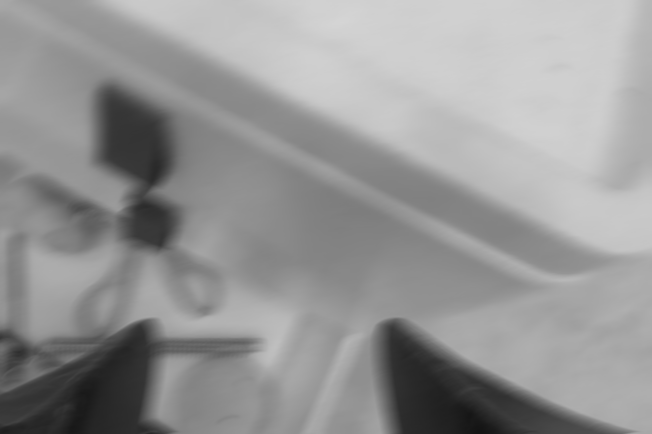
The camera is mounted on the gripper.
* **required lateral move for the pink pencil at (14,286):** left
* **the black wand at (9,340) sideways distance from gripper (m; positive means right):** -0.159
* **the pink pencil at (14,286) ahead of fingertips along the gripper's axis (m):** 0.108
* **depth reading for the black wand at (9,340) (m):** 0.299
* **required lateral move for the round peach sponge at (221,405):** left
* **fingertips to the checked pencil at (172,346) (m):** 0.185
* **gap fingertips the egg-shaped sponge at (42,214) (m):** 0.204
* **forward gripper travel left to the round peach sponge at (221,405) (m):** 0.048
